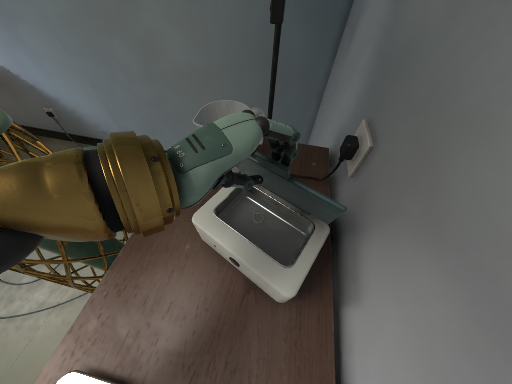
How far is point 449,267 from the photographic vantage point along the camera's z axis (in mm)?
148

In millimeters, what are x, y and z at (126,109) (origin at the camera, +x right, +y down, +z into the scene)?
(-929, -592, 1301)

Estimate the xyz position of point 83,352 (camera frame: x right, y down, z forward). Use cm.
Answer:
(-26.1, 24.3, 27.4)

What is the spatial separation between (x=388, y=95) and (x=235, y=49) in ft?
2.754

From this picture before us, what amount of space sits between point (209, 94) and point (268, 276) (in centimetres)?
111.8

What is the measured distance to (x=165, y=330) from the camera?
0.292m

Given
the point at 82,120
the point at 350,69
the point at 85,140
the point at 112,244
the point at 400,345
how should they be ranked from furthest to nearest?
the point at 85,140
the point at 82,120
the point at 112,244
the point at 350,69
the point at 400,345

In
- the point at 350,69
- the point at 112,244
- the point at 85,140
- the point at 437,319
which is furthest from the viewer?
the point at 85,140

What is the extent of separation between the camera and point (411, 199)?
0.202m

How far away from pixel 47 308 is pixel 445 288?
5.208 ft

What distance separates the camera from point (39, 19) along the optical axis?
0.950 m

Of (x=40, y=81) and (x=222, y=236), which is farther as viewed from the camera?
(x=40, y=81)

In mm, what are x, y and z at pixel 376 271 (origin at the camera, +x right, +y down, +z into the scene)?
(159, 105, 239)

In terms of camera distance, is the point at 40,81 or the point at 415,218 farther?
the point at 40,81

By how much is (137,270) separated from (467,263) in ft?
1.461

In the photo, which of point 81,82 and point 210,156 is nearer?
point 210,156

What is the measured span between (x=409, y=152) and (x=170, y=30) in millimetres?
1135

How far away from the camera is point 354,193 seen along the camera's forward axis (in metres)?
0.351

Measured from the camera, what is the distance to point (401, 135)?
0.792ft

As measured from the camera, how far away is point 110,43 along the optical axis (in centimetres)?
96.9

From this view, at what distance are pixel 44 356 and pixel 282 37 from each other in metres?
1.832

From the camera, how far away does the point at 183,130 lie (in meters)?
1.342

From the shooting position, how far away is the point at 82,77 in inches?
46.06
